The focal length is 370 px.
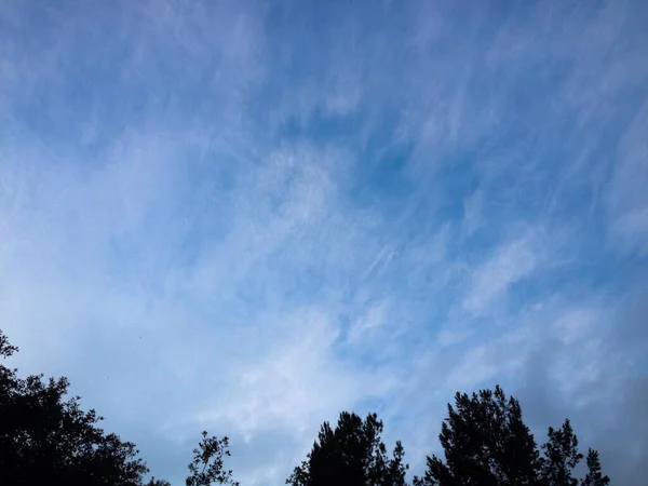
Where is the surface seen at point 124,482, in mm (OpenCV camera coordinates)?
(-23037, 27657, 42469)

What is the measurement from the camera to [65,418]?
39188mm

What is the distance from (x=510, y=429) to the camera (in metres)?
34.9

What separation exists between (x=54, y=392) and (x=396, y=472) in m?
36.6

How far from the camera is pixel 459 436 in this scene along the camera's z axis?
120ft

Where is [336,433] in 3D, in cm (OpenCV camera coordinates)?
(138, 2115, 4075)

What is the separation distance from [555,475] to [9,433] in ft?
170

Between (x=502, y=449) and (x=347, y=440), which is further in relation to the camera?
(x=347, y=440)

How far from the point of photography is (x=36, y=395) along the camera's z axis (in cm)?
3722

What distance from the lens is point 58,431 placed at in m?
38.7

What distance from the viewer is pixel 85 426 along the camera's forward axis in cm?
4069

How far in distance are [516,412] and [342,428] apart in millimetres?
18040

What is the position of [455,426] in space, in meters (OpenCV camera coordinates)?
(13.34, 18.61, 37.34)

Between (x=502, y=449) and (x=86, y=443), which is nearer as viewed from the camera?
(x=502, y=449)

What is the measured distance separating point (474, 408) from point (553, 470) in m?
8.18

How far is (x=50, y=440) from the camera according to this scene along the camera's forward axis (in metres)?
38.0

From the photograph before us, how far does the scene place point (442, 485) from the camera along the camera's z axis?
35.3m

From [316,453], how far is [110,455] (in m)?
24.4

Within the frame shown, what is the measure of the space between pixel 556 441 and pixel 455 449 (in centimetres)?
992

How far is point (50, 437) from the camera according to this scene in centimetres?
3806
